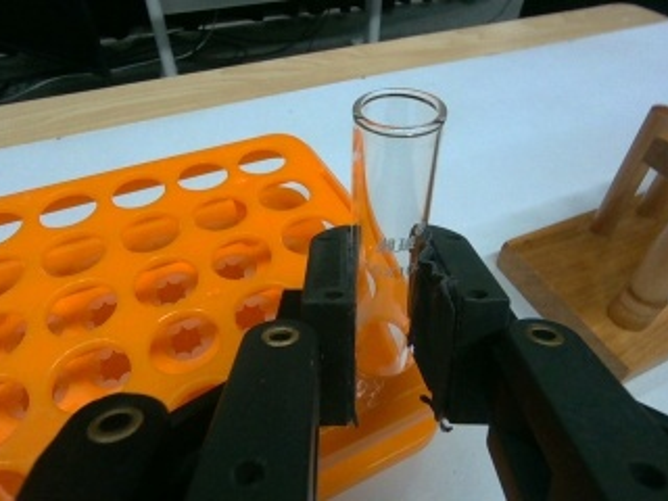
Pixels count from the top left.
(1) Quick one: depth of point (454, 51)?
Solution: 41.0cm
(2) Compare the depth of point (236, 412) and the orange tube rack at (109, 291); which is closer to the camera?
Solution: point (236, 412)
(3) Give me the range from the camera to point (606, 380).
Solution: 6.0cm
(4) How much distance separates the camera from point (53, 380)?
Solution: 10.9cm
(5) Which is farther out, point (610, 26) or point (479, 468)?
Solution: point (610, 26)
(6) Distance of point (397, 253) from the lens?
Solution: 7.9cm
